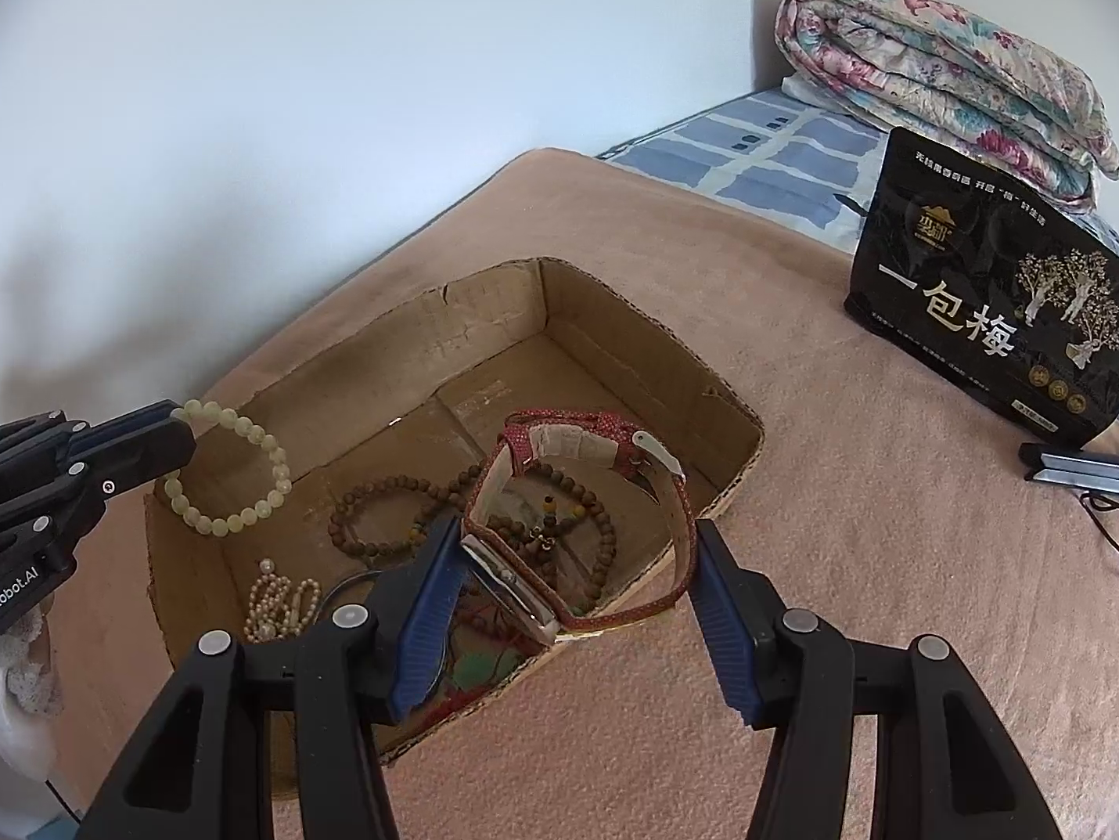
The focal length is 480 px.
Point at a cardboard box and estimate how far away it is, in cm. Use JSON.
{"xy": [419, 393], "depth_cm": 27.0}
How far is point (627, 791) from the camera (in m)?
0.15
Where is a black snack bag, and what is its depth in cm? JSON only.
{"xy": [971, 272], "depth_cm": 22.0}
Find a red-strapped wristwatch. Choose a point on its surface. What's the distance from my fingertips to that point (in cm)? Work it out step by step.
Where the fingertips would meet: at (573, 529), depth ≈ 12.9 cm
Red-strapped wristwatch: at (602, 439), depth ≈ 12.5 cm
Ahead = object depth - fingertip depth = 12.5 - 12.9 = -0.4 cm
Right of the fingertips ≈ 0.8 cm
Down from the fingertips ≈ -2.5 cm
Total distance = √(ahead² + right² + down²) = √((-0.4)² + 0.8² + (-2.5)²) = 2.7 cm
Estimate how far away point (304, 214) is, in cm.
32.4
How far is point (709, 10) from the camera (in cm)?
56.4
